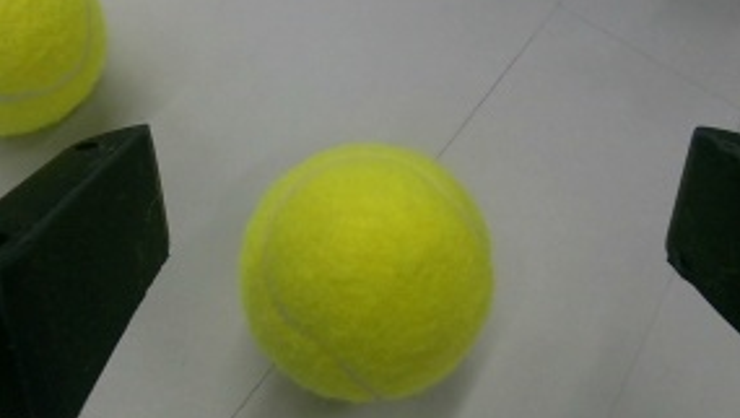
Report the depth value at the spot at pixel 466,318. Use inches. about 5.1 in
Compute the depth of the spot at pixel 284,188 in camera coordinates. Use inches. about 5.4 in
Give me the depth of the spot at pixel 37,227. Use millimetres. about 65 mm
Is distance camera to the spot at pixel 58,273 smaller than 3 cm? nope
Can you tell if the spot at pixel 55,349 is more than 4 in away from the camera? nope
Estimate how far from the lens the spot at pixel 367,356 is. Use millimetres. about 123 mm
